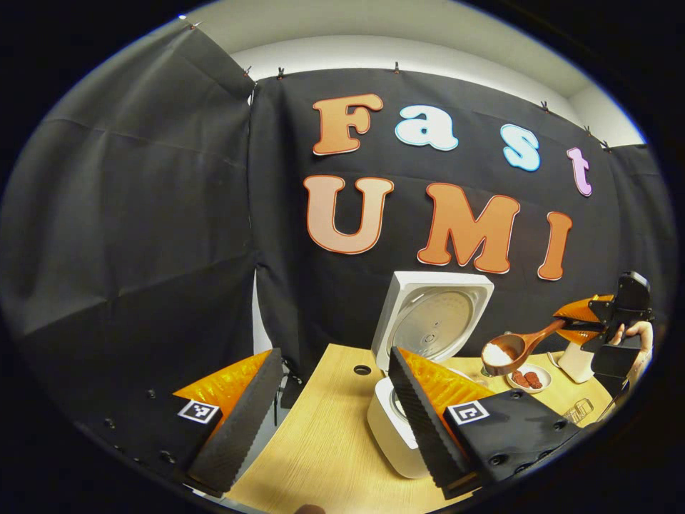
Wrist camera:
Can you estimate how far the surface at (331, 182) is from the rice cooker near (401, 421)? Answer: It comes to 818mm.
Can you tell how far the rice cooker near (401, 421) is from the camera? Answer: Maybe 271mm.
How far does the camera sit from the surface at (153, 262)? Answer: Around 410mm.
